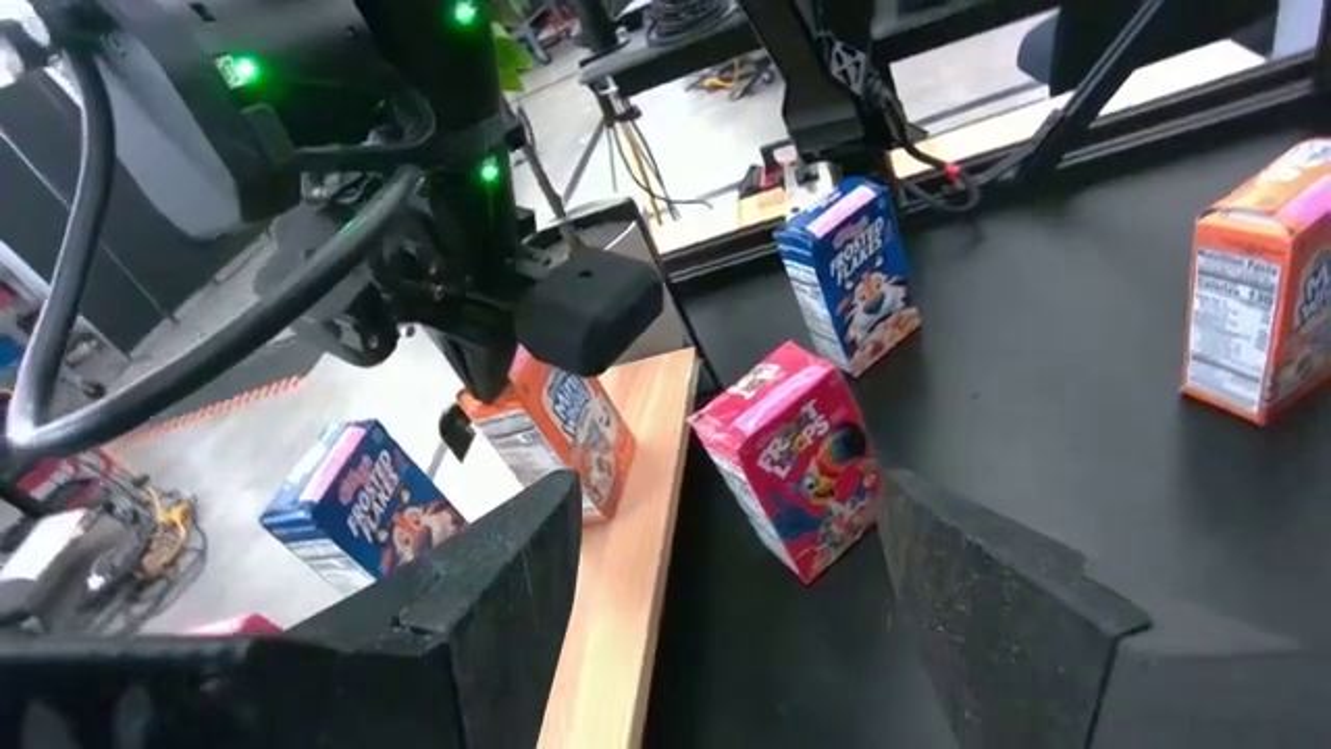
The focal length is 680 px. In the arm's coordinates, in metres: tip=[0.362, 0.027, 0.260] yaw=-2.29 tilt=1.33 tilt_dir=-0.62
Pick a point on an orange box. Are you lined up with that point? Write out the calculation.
Orange box: at (1259, 319)
Spot straight below the gripper: below the image
Error right in the image ≈ 0.220 m
Error up in the image ≈ 0.202 m
Image right, in the arm's axes = (cos(yaw), sin(yaw)) = (cos(-2.29), sin(-2.29)) = (-0.659, -0.752)
Image up, in the arm's axes = (-sin(yaw), cos(yaw)) = (0.752, -0.659)
Move = error right × image right + error up × image up = 0.220 × (-0.659, -0.752) + 0.202 × (0.752, -0.659) = (0.007, -0.299) m
Goal = tip + move = (0.362, 0.027) + (0.007, -0.299) = (0.369, -0.272) m
Length of the move = √(0.007² + (-0.299)²) = 0.299 m
Lined up (within 0.02 m)? 0.299 ≥ 0.02, so no
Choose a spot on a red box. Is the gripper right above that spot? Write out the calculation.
Red box: at (783, 435)
Spot straight below the gripper: below the image
Error right in the image ≈ -0.010 m
Error up in the image ≈ 0.185 m
Image right, in the arm's axes = (cos(yaw), sin(yaw)) = (cos(-2.29), sin(-2.29)) = (-0.659, -0.752)
Image up, in the arm's axes = (-sin(yaw), cos(yaw)) = (0.752, -0.659)
Move = error right × image right + error up × image up = -0.010 × (-0.659, -0.752) + 0.185 × (0.752, -0.659) = (0.146, -0.114) m
Goal = tip + move = (0.362, 0.027) + (0.146, -0.114) = (0.508, -0.087) m
Length of the move = √(0.146² + (-0.114)²) = 0.185 m
Lined up (within 0.02 m)? 0.185 ≥ 0.02, so no
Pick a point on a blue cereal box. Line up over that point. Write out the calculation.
Blue cereal box: at (839, 242)
Spot straight below the gripper: below the image
Error right in the image ≈ 0.053 m
Error up in the image ≈ 0.342 m
Image right, in the arm's axes = (cos(yaw), sin(yaw)) = (cos(-2.29), sin(-2.29)) = (-0.659, -0.752)
Image up, in the arm's axes = (-sin(yaw), cos(yaw)) = (0.752, -0.659)
Move = error right × image right + error up × image up = 0.053 × (-0.659, -0.752) + 0.342 × (0.752, -0.659) = (0.222, -0.265) m
Goal = tip + move = (0.362, 0.027) + (0.222, -0.265) = (0.584, -0.238) m
Length of the move = √(0.222² + (-0.265)²) = 0.346 m
Lined up already (within 0.02 m)? 0.346 ≥ 0.02, so no
